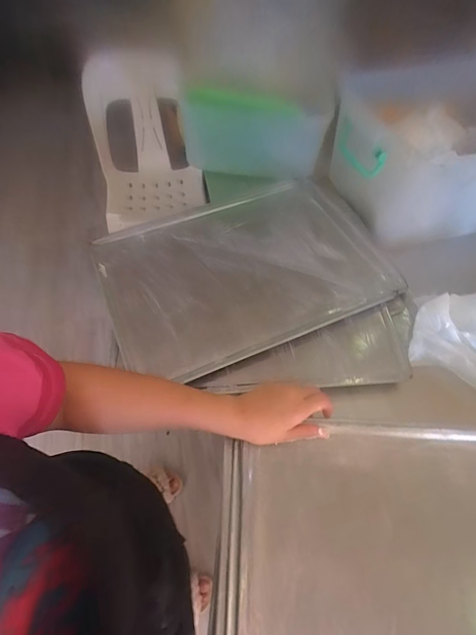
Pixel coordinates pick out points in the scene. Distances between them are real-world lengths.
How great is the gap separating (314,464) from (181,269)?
0.381 metres

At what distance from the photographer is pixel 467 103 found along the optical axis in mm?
736

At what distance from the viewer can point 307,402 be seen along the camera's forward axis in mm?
420

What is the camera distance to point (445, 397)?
51.0 cm

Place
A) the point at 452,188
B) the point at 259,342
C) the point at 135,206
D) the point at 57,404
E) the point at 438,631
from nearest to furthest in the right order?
the point at 57,404 < the point at 438,631 < the point at 259,342 < the point at 452,188 < the point at 135,206

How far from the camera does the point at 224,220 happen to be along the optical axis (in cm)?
65.9

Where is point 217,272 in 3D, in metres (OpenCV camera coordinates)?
(-0.037, -0.081, 0.602)

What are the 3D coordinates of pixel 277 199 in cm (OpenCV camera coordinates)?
(8.3, -24.8, 69.9)

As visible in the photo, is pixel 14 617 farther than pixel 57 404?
No

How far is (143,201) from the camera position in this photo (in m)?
1.366

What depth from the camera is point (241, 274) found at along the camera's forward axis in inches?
23.73

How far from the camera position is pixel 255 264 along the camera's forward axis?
2.018 ft

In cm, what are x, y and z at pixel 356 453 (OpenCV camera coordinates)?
(14.9, 17.0, 41.7)

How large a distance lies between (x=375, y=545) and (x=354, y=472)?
0.074m

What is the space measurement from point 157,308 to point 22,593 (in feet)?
1.354

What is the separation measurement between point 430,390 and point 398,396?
5.2cm

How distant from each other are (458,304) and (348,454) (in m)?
0.333

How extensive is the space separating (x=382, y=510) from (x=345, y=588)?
0.089 m

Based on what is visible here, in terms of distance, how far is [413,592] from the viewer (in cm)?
34.8

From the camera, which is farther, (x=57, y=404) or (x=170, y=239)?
(x=170, y=239)

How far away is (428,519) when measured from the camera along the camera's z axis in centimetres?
38.1

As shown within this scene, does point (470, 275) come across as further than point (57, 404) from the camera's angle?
Yes

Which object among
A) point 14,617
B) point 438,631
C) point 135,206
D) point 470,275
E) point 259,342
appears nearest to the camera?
point 14,617
